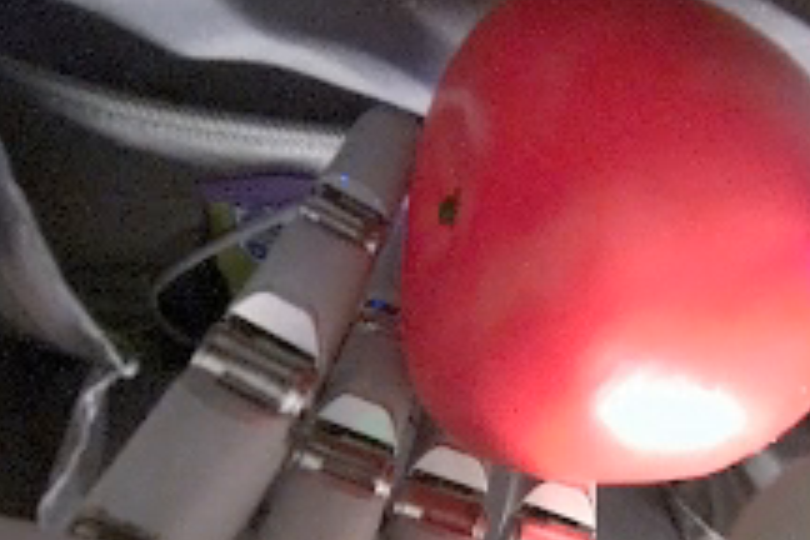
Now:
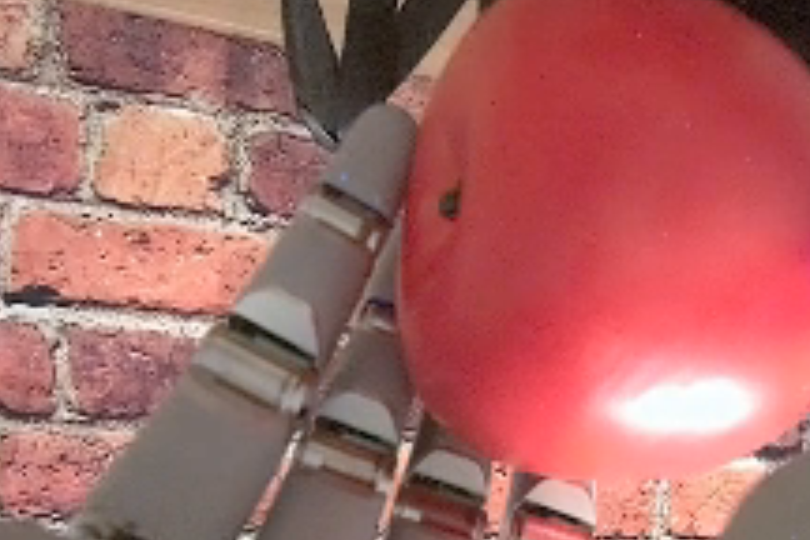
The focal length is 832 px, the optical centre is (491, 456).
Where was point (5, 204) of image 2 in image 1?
out of view
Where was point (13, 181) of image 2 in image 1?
out of view
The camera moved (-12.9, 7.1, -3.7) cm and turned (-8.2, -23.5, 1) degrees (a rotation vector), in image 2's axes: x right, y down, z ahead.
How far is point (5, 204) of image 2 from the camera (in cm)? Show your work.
Same point in image 1: out of view, so can't triangulate
Depth ≈ 55.2 cm
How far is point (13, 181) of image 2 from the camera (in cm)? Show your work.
Same point in image 1: out of view, so can't triangulate
Depth ≈ 55.1 cm
